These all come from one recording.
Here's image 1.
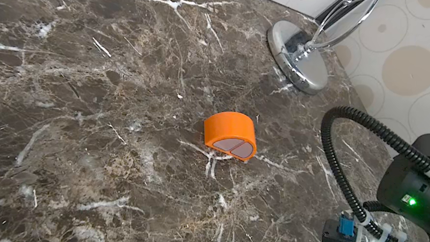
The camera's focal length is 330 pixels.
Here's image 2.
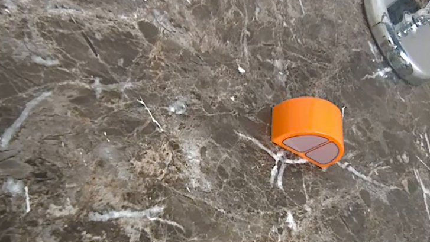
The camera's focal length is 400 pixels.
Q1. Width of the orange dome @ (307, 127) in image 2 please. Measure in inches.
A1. 2.2 inches

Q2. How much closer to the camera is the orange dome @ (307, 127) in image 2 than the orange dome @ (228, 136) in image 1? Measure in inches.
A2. 2.2 inches

